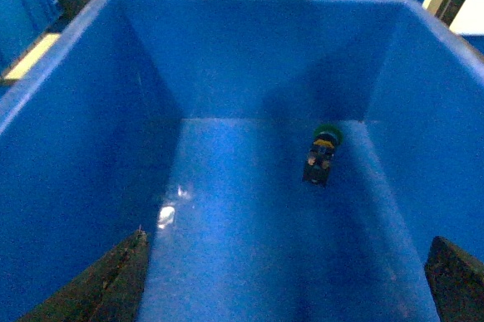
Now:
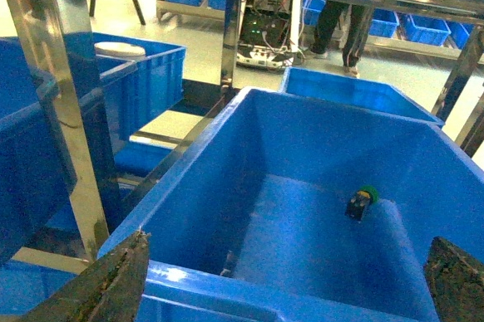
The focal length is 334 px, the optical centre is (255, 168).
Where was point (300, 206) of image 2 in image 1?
[235, 162]
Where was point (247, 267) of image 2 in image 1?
[159, 302]
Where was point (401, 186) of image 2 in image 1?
[371, 101]
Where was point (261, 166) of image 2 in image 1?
[172, 109]
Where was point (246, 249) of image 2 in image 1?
[157, 266]
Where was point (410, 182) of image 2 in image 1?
[383, 96]
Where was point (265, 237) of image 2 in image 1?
[185, 235]
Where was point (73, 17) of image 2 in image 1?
out of view
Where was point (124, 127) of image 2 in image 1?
out of view
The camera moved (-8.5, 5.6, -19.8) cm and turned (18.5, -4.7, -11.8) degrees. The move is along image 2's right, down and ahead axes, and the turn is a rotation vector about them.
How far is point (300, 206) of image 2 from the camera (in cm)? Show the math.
Match in image 1: (235, 162)
Lens distortion: small
Corrected for the turn = (235, 162) rotated by (-18.5, 4.7, 11.8) degrees = (252, 271)
Disparity in y = 271 - 206 = 65 px
Pixels from centre = 271 - 168 = 103 px
Depth = (focal length * move down - pixels from centre * move ahead) / disparity = (334 * 5.6 - 103 * (-19.8)) / 65 = (1870.4 - (-2039.4)) / 65 = 3909.8 / 65 = 60.2 cm
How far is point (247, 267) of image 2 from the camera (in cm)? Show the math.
Match in image 1: (159, 302)
Lens distortion: small
Corrected for the turn = (159, 302) rotated by (-18.5, 4.7, 11.8) degrees = (130, 419)
Disparity in y = 419 - 267 = 152 px
Pixels from centre = 419 - 168 = 251 px
Depth = (focal length * move down - pixels from centre * move ahead) / disparity = (334 * 5.6 - 251 * (-19.8)) / 152 = (1870.4 - (-4969.8)) / 152 = 6840.2 / 152 = 45.0 cm
